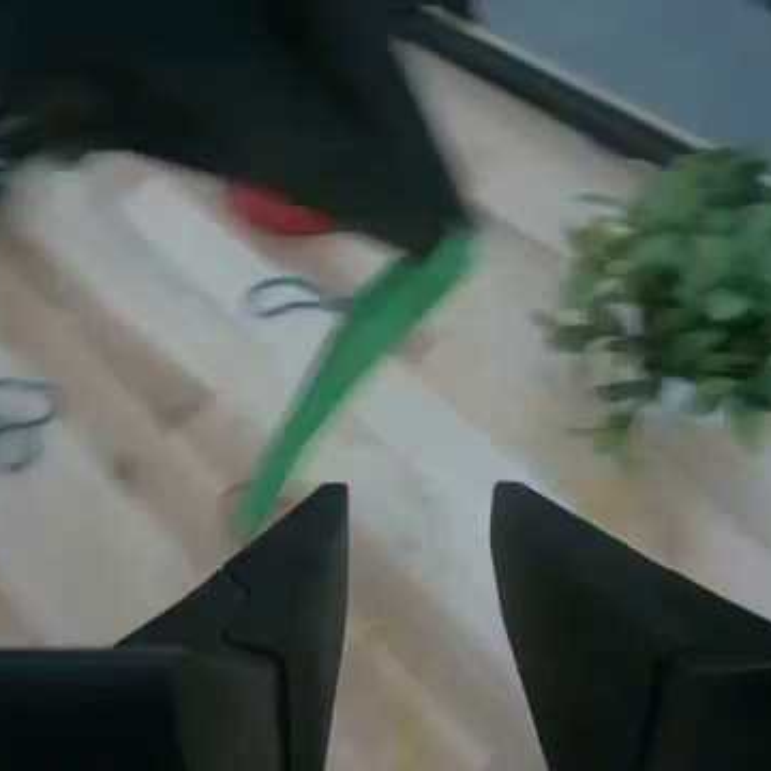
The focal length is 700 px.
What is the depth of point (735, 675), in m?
0.050
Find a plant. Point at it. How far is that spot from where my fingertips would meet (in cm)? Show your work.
Where the fingertips would meet: at (424, 508), depth ≈ 10.9 cm
Plant: at (727, 290), depth ≈ 27.4 cm
Forward = object depth - fingertip depth = 27.4 - 10.9 = 16.5 cm
Right of the fingertips ≈ 13.6 cm
Down from the fingertips ≈ -5.8 cm
Total distance = sqrt(forward^2 + right^2 + down^2) = sqrt(16.5^2 + 13.6^2 + (-5.8)^2) = 22.2 cm
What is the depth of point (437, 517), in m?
0.401
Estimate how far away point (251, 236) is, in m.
0.510
